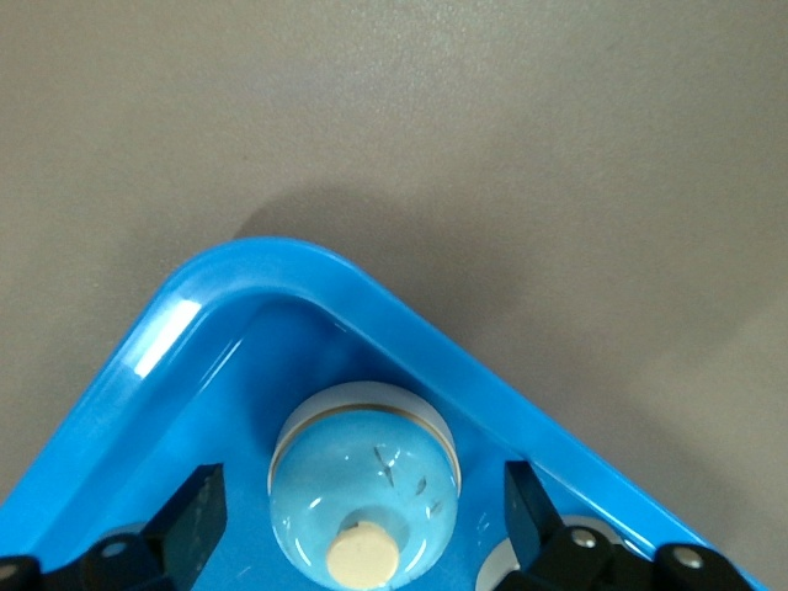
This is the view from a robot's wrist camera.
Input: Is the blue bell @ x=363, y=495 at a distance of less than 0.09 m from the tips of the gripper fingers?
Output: yes
